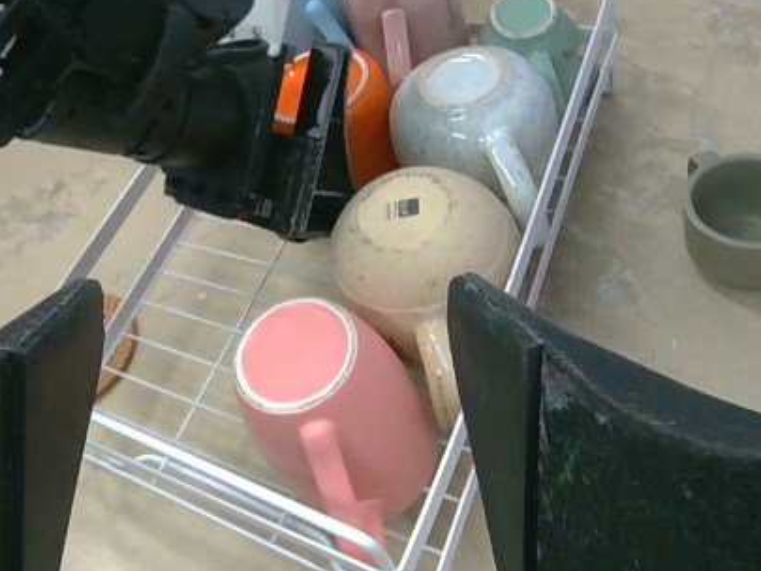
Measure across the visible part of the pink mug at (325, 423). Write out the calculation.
True size ≈ 7.5 cm
Opposite edges: (286, 482), (382, 341)
Size in pixels = √((382 - 286)² + (482 - 341)²) = 171 px
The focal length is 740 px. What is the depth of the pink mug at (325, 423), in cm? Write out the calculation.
Depth = focal length × true size / size in pixels = 740 × 7.5 / 171 = 32.5 cm
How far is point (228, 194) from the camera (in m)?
0.377
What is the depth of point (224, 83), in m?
0.359
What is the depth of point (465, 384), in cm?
13.7
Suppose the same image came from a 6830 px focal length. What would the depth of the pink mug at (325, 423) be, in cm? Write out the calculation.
Depth = focal length × true size / size in pixels = 6830 × 7.5 / 171 = 299.6 cm
